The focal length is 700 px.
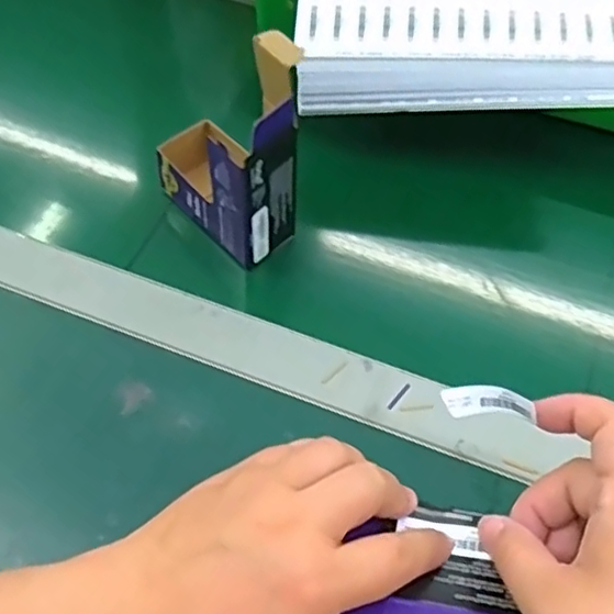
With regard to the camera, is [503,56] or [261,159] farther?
[503,56]

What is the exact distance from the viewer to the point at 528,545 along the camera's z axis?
273 mm

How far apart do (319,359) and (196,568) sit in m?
0.190

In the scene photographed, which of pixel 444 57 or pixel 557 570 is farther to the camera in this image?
pixel 444 57

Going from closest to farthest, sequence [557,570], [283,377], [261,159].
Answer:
1. [557,570]
2. [261,159]
3. [283,377]

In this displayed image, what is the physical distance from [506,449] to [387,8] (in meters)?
0.288

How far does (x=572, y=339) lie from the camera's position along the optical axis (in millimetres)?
450

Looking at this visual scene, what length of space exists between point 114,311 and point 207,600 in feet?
0.801

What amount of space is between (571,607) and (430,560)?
59 millimetres

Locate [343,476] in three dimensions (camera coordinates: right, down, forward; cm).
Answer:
(1.4, 6.7, 27.8)

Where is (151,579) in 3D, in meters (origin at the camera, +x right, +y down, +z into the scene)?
(-0.057, 0.100, 0.255)

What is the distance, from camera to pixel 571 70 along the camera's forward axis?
44.0 cm

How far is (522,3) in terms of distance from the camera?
0.450 metres

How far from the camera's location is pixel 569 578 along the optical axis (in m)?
0.249

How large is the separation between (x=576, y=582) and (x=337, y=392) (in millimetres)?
196

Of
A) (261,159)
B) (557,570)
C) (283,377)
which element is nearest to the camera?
(557,570)

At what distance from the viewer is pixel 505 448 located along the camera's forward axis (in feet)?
1.324

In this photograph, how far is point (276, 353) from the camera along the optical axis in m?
0.432

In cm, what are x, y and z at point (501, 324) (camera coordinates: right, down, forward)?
(12.8, 1.2, 46.1)

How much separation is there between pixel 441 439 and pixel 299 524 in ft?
0.551

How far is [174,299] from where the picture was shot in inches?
17.45

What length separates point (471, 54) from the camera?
1.454ft
